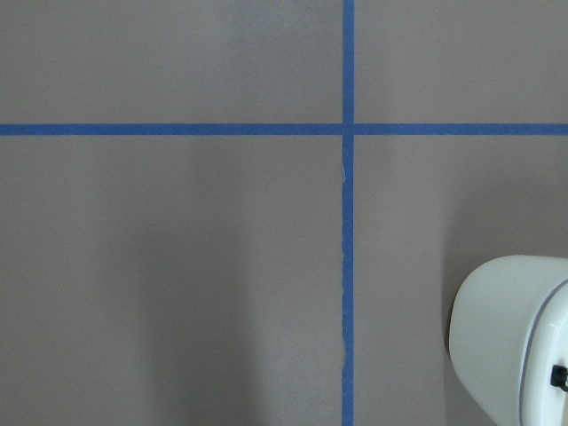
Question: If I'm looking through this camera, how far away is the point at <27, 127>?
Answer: 14.1 inches.

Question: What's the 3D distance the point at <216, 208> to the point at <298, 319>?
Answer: 4.8 inches.

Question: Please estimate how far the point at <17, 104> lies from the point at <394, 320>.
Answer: 15.0 inches.

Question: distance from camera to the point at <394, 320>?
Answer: 14.1 inches.

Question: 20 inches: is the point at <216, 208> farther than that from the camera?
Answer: No.

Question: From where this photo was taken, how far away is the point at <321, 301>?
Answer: 14.1 inches.

